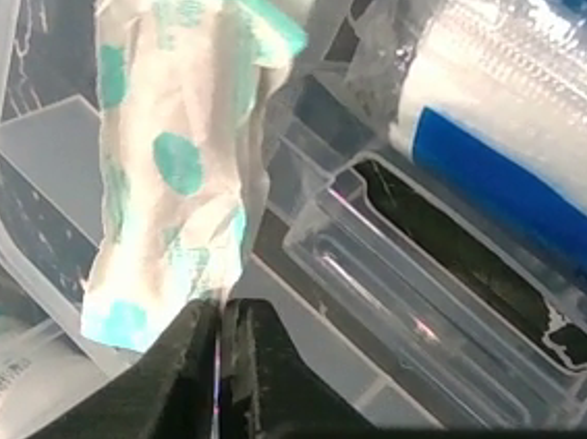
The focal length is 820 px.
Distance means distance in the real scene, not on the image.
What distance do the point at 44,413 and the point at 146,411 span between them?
119 millimetres

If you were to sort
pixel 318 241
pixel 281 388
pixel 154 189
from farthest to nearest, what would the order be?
1. pixel 318 241
2. pixel 154 189
3. pixel 281 388

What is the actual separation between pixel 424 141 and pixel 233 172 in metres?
0.036

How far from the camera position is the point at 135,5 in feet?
0.424

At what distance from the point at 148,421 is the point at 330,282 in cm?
8.7

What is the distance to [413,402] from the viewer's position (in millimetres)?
169

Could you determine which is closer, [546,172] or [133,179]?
[546,172]

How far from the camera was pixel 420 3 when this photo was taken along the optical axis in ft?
0.433

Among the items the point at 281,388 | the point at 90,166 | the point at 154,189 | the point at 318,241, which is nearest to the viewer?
the point at 281,388

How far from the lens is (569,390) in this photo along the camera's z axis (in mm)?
146

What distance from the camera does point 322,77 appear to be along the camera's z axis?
0.149 meters

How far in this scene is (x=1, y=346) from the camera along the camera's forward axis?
0.692ft

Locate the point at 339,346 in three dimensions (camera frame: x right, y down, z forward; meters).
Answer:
(0.010, 0.027, 0.176)

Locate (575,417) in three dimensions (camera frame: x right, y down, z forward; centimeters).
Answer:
(5.0, 3.6, 14.7)

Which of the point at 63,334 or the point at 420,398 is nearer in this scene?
the point at 420,398

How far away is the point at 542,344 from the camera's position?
0.476ft

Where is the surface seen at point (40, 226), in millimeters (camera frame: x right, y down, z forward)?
(-70, 2, 224)

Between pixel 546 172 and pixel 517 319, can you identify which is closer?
pixel 546 172

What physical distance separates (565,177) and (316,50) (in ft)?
0.198

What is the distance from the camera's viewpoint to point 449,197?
0.473 ft

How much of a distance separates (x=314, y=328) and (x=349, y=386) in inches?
0.59

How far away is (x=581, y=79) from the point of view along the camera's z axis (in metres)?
0.097
